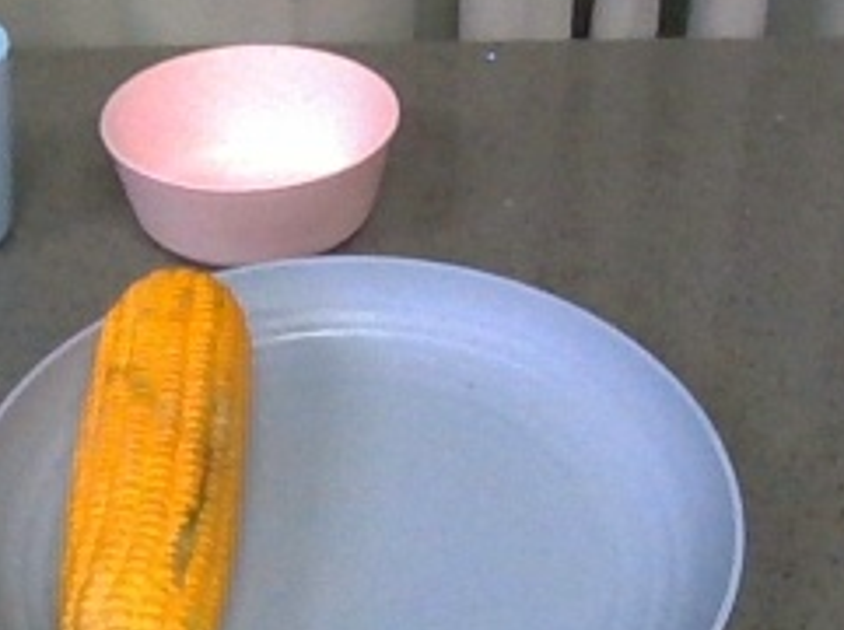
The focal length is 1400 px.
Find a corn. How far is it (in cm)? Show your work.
Location: (159, 495)
Edge pixels: (72, 491), (239, 509)
Span in the image = √((239 - 72)² + (509 - 491)²) = 168 px
True span ≈ 4.6 cm
Distance = focal length × true span / span in the image = 1400 × 4.6 / 168 = 38.3 cm
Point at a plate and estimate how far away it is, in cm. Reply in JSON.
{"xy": [509, 530], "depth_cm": 41.7}
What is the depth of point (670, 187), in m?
0.59
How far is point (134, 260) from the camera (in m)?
0.55
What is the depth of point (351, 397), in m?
0.47
